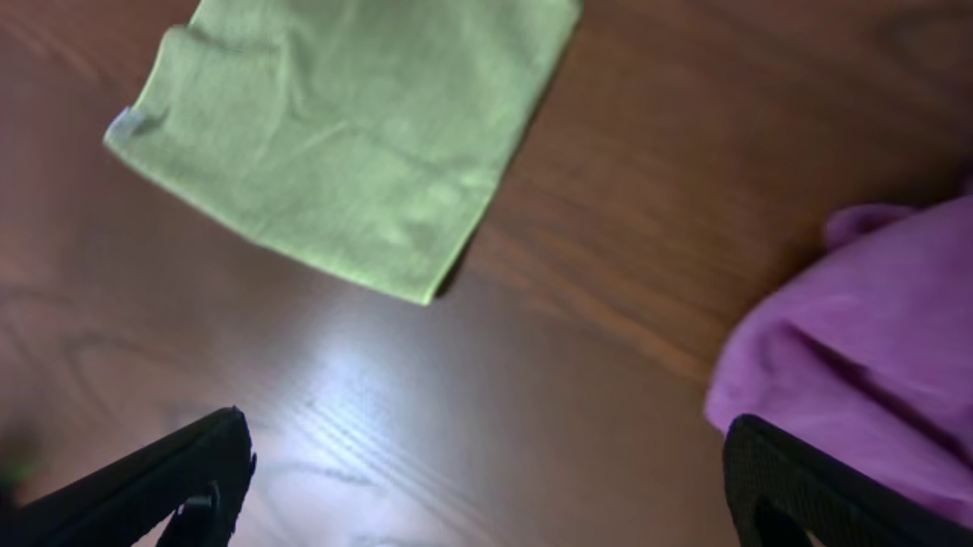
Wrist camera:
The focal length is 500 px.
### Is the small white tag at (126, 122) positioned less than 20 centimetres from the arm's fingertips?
no

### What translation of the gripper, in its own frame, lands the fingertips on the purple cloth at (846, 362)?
right: 21.0 centimetres, down: 9.5 centimetres, forward: 16.6 centimetres

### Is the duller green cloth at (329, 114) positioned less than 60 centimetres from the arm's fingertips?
yes

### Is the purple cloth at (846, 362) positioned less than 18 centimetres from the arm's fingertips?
no

